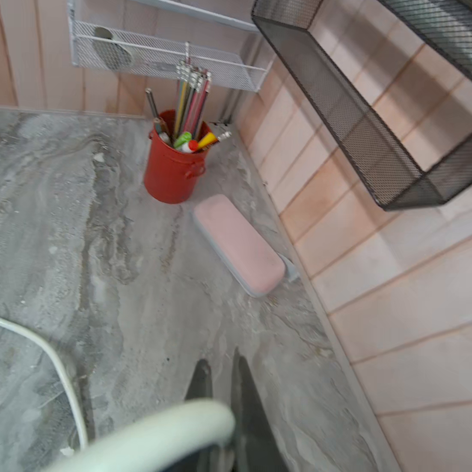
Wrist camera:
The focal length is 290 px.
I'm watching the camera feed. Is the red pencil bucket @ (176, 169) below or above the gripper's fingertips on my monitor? Above.
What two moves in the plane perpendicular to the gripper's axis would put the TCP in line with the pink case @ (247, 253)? Right: 3.3 centimetres / down: 16.7 centimetres.
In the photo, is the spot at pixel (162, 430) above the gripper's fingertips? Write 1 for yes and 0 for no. 0.
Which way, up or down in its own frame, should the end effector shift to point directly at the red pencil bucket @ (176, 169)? Down.
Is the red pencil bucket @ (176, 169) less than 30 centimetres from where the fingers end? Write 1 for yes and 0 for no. 0
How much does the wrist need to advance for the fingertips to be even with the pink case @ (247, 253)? Around 31.3 centimetres.
